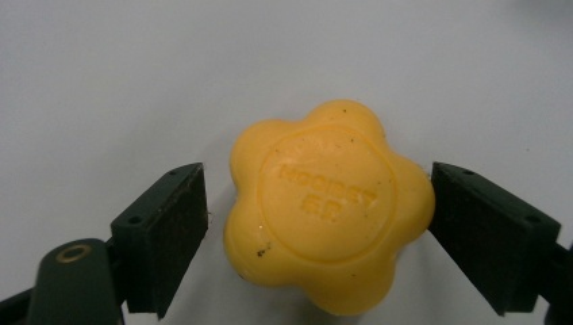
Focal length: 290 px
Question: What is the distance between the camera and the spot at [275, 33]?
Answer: Around 14.1 cm

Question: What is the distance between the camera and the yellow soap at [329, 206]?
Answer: Around 8.2 cm

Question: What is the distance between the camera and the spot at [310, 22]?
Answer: Around 14.2 cm

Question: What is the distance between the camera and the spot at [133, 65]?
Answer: Around 13.8 cm

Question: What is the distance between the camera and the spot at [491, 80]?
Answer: Around 12.9 cm

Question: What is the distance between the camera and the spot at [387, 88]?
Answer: Around 13.0 cm

